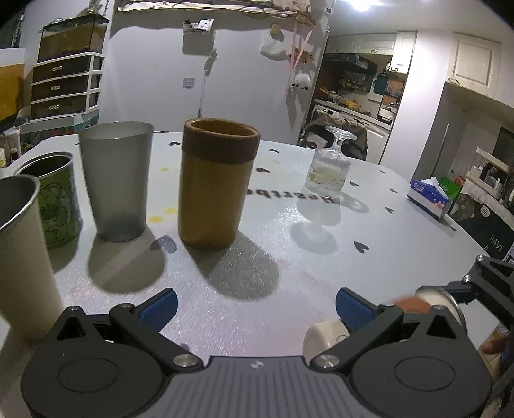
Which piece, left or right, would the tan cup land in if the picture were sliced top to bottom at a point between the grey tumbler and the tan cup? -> right
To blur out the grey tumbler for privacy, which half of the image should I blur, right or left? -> left
